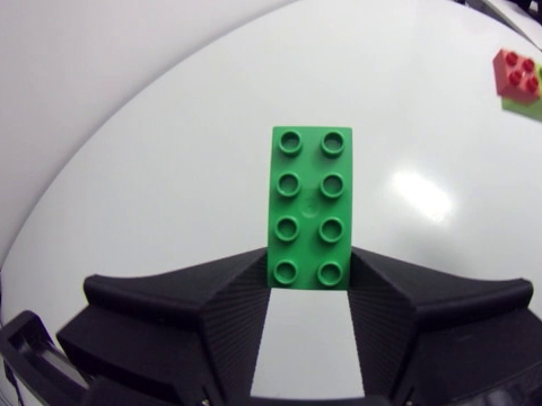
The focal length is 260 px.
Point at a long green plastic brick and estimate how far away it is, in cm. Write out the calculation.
Pixel: (309, 209)
Endpoints: (308, 289), (312, 127)
Size in pixels = √((312 - 308)² + (289 - 127)²) = 162 px
Actual size ≈ 6.2 cm
Distance from the camera = focal length · actual size / size in pixels = 260 · 6.2 / 162 = 10.0 cm
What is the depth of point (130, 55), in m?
0.372
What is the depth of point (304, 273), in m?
0.091
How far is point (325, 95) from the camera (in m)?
0.366
